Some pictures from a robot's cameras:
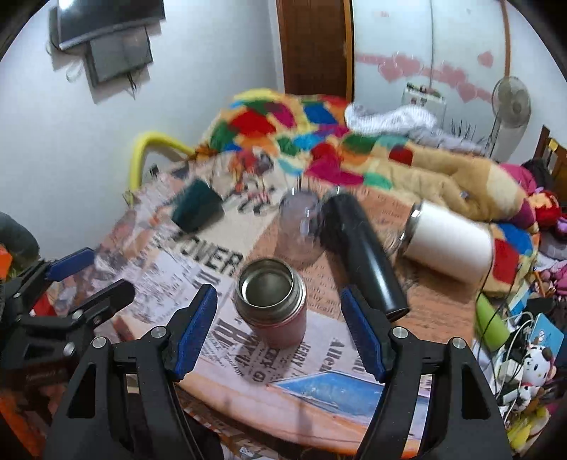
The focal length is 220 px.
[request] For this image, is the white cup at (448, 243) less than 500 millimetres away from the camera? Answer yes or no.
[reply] Yes
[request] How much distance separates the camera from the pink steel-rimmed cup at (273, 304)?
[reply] About 153 millimetres
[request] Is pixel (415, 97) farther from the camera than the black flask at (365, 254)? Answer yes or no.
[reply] Yes
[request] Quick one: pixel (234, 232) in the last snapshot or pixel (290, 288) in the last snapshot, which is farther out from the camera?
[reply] Pixel (234, 232) in the last snapshot
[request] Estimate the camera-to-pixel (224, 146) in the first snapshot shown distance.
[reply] About 710 millimetres
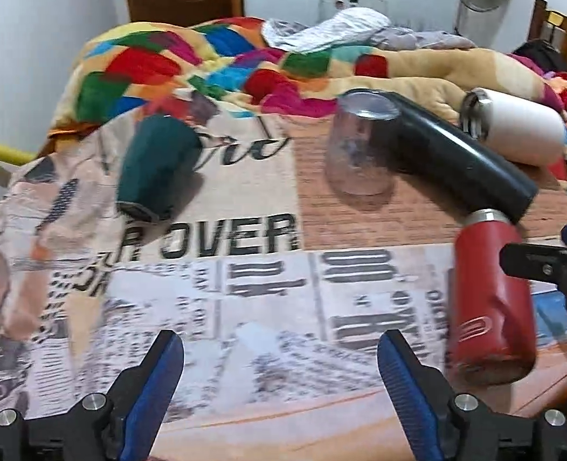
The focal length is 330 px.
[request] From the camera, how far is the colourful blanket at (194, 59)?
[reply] About 761 millimetres
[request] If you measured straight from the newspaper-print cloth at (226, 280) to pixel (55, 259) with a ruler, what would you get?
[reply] About 295 millimetres
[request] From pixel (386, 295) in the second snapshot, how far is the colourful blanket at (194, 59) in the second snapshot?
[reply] About 781 millimetres
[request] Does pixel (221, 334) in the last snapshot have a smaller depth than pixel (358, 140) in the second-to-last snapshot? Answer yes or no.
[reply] Yes
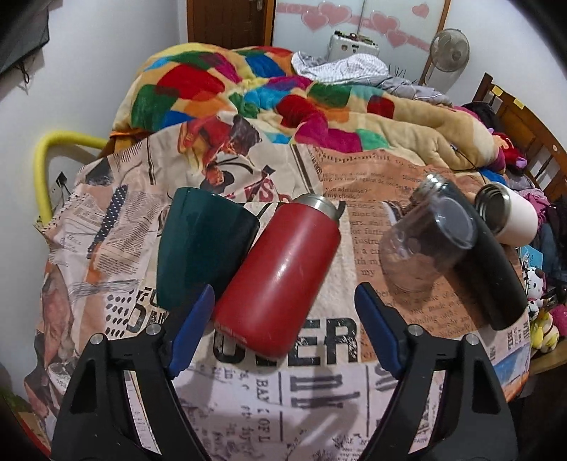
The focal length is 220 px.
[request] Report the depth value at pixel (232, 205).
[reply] About 142 millimetres
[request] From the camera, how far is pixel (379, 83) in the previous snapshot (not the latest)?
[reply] About 671 millimetres
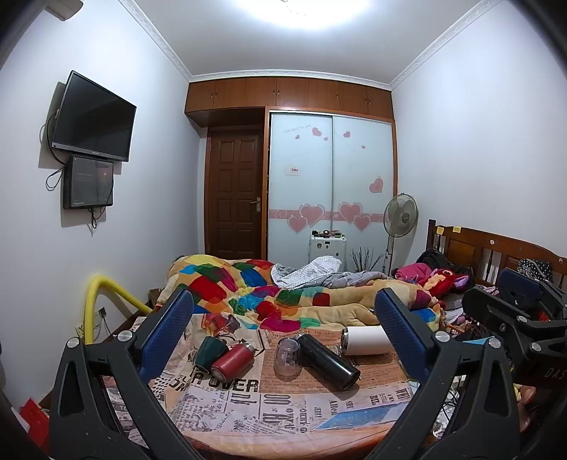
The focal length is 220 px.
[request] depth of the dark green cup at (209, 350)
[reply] About 461 millimetres
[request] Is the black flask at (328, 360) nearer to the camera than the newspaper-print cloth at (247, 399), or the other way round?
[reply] The newspaper-print cloth
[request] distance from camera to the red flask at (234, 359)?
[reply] About 449 millimetres
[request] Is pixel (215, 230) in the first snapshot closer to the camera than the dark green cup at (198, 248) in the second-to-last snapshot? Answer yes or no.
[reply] No
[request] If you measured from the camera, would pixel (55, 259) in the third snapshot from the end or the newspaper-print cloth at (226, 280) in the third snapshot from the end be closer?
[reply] The newspaper-print cloth at (226, 280) in the third snapshot from the end
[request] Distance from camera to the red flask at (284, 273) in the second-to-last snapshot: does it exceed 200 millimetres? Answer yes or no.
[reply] No
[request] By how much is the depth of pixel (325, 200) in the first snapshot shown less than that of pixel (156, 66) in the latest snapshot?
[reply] 1015 millimetres
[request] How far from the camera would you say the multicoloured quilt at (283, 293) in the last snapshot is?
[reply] About 1070 millimetres
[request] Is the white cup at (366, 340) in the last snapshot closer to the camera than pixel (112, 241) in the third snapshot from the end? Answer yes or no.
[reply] No
